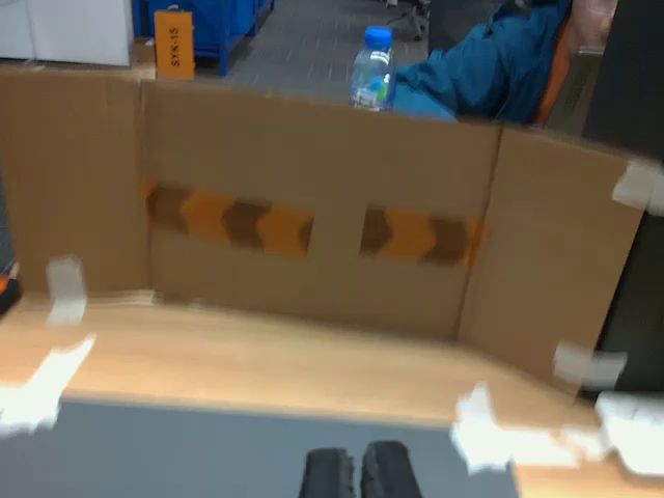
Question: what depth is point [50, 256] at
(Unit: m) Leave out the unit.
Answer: 0.605

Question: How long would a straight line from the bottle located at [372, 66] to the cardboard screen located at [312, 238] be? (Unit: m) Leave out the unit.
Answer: 0.486

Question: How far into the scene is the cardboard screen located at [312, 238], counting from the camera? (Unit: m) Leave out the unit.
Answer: 0.596

